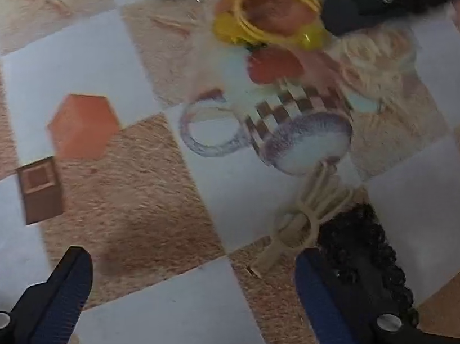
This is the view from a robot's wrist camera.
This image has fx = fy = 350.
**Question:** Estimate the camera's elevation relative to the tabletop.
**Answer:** 13.4cm

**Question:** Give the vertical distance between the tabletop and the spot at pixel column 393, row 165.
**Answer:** 0.0cm

